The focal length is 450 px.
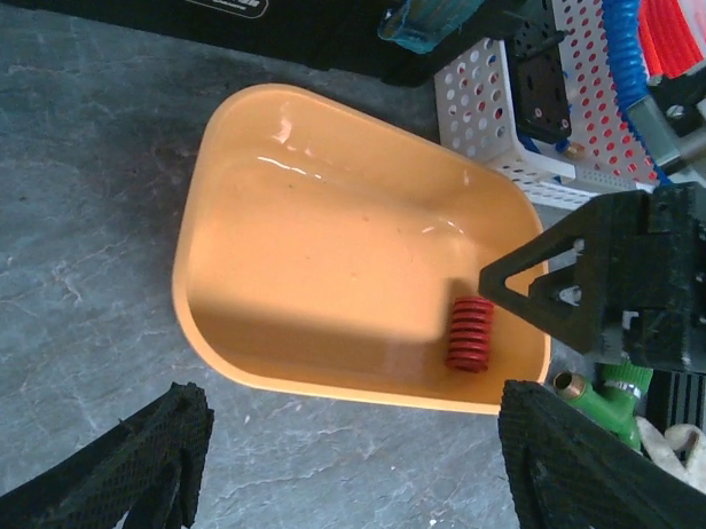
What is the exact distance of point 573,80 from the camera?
0.483m

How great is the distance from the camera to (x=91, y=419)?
0.744 ft

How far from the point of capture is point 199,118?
0.960 feet

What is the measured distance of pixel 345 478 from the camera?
0.923 feet

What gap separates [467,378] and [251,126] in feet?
0.739

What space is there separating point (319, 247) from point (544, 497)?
0.797 feet

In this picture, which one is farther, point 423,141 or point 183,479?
point 423,141

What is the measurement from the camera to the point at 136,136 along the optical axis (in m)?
0.271

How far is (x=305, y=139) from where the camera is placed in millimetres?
292

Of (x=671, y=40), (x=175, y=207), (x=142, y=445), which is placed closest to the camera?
(x=142, y=445)

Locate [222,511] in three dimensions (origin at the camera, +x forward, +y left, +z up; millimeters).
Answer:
(244, 72, -137)

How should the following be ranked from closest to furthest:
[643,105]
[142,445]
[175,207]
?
[142,445] → [643,105] → [175,207]

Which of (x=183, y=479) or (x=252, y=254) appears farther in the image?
(x=252, y=254)

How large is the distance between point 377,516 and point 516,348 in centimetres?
14.6

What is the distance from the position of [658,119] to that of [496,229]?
6.76 inches

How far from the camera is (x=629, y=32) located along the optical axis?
1.190 ft

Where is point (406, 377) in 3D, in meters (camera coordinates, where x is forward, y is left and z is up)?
(0.316, -0.038, -0.080)

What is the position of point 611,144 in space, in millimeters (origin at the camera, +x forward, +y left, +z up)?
(440, -258, 119)

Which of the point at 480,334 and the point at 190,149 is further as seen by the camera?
the point at 480,334

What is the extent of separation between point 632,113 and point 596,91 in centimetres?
31.2

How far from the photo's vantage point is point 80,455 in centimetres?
6.4

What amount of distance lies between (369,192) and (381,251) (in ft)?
0.150

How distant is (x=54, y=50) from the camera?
0.855 feet
